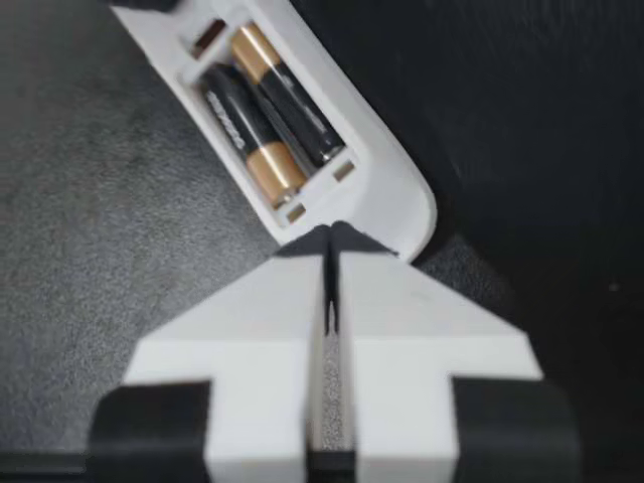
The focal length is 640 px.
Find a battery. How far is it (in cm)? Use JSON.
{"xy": [256, 55], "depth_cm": 19.3}
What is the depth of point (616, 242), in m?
0.177
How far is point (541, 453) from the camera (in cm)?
5.7
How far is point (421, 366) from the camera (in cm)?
6.4
